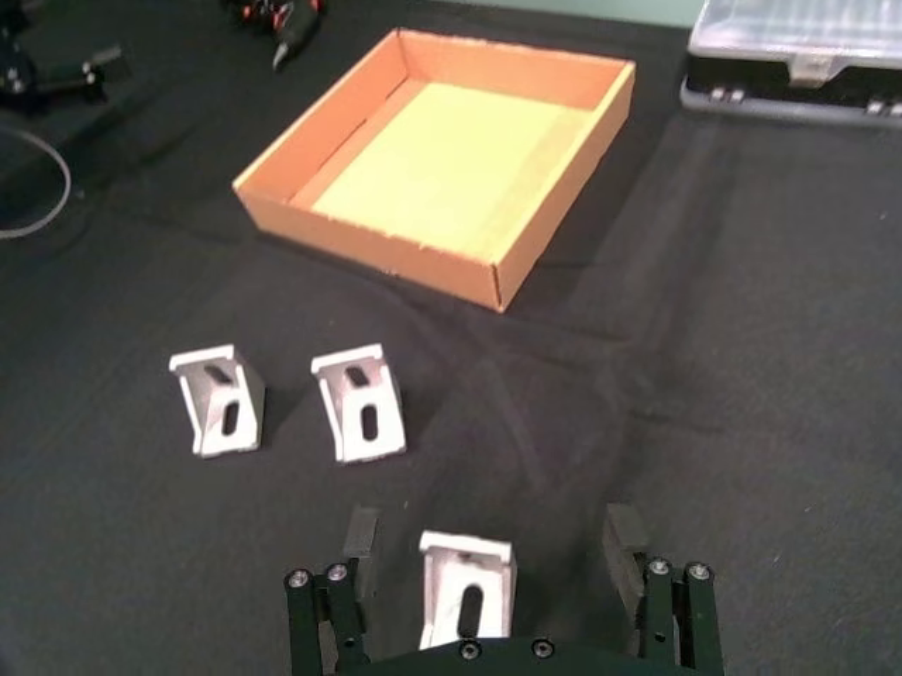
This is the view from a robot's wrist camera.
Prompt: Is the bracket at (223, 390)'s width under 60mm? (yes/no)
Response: Yes

